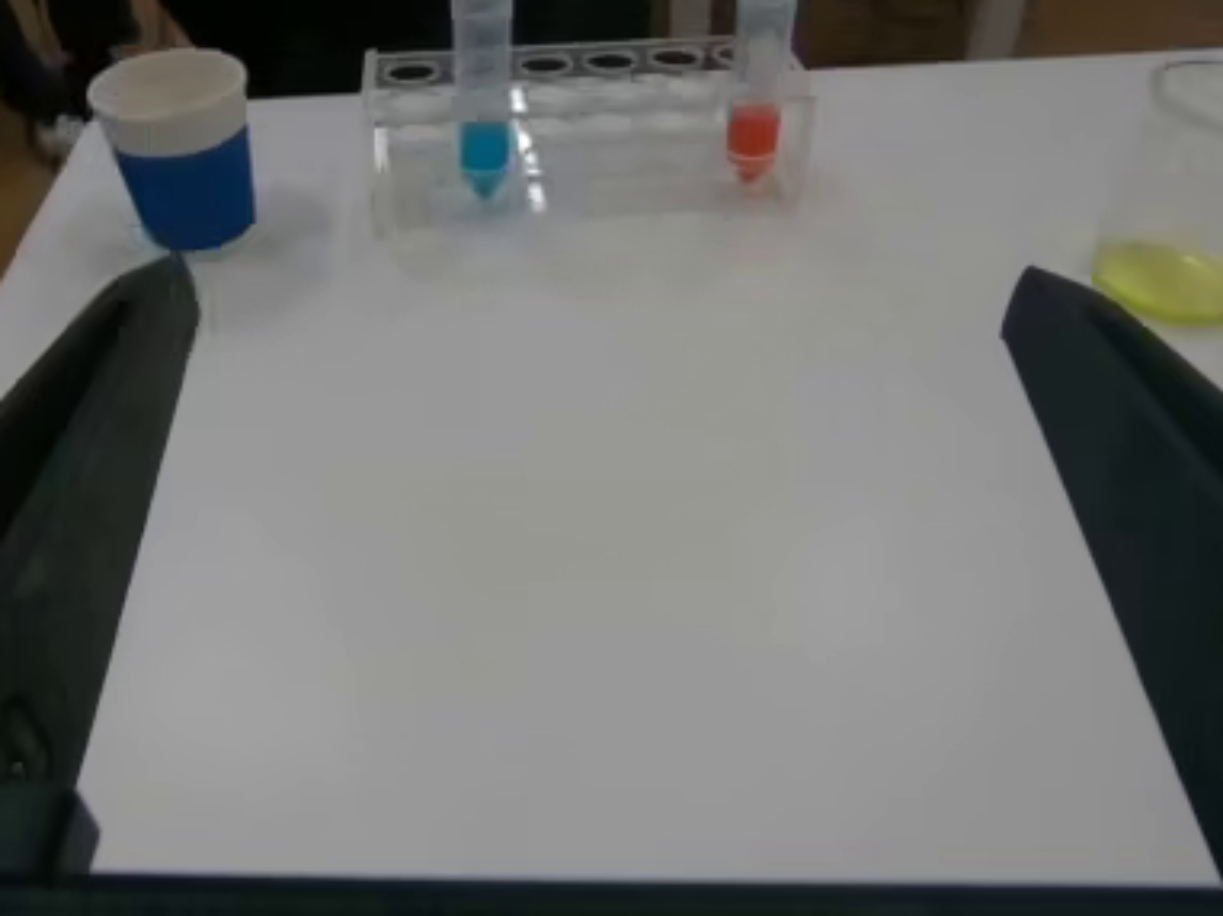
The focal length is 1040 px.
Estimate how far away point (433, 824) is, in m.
0.32
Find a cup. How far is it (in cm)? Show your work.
Pixel: (168, 94)
Opposite edges: (117, 155), (248, 145)
Size in pixels = sqrt((248 - 117)**2 + (155 - 145)**2) = 131 px
Actual size ~ 6.3 cm
Distance from the camera = focal length * actual size / size in pixels = 1040 * 6.3 / 131 = 50.0 cm
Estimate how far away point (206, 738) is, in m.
0.34
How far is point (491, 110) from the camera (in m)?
0.53
